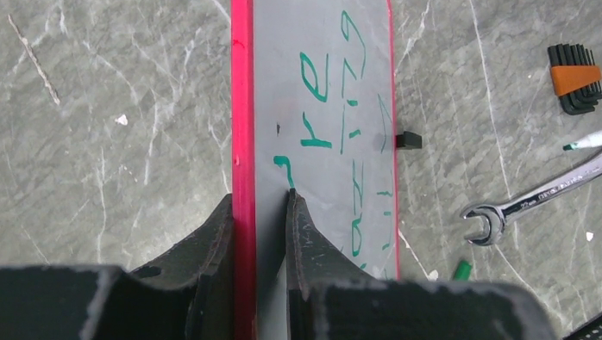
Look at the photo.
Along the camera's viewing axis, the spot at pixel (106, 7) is 36.5 centimeters out.
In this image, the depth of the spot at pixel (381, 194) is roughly 29.4 centimeters.
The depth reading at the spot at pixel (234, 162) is 11.6 centimeters.
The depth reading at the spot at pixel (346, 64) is 22.2 centimeters.
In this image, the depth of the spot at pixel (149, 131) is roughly 36.7 centimeters.
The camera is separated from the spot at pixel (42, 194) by 35.6 centimeters.
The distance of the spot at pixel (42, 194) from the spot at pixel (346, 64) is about 32.6 centimeters.
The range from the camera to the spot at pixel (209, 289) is 6.8 centimeters.
